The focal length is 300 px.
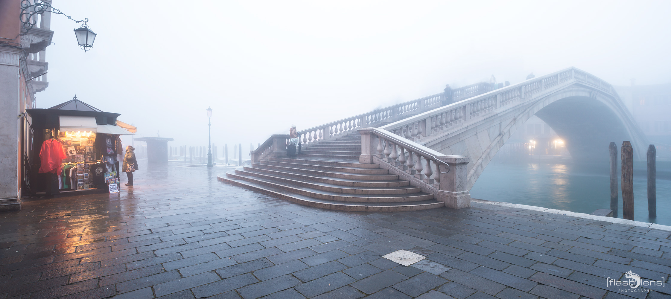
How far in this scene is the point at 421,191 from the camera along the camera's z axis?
695 cm

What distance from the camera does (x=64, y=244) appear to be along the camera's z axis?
4.05 metres

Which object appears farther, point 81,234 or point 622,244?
point 81,234

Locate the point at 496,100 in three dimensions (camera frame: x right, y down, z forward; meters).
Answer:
(6.70, -2.06, 12.50)

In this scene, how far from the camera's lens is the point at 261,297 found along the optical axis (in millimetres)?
2557

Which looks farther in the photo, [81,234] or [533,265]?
[81,234]

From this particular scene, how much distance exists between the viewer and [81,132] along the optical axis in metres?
9.14

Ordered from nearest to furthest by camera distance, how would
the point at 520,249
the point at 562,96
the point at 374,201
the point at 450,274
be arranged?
the point at 450,274 < the point at 520,249 < the point at 374,201 < the point at 562,96

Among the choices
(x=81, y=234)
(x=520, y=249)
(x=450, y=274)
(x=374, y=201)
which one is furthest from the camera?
(x=374, y=201)

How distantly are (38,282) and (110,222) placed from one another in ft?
8.81

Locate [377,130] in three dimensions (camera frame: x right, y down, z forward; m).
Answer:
(1.17, -0.52, 8.29)

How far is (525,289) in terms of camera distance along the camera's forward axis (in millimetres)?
2682

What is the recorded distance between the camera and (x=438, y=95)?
1905cm

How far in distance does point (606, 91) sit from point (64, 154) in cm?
3661

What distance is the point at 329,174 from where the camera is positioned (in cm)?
844

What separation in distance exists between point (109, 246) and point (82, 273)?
0.95 m

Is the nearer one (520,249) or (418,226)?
(520,249)

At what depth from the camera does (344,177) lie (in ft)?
25.9

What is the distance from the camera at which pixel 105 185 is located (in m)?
9.27

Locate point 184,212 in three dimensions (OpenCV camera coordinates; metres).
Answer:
(-3.05, 1.27, 6.07)

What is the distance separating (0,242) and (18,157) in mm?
3435

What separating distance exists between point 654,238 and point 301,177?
23.9ft

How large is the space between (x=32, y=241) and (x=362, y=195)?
5463 millimetres
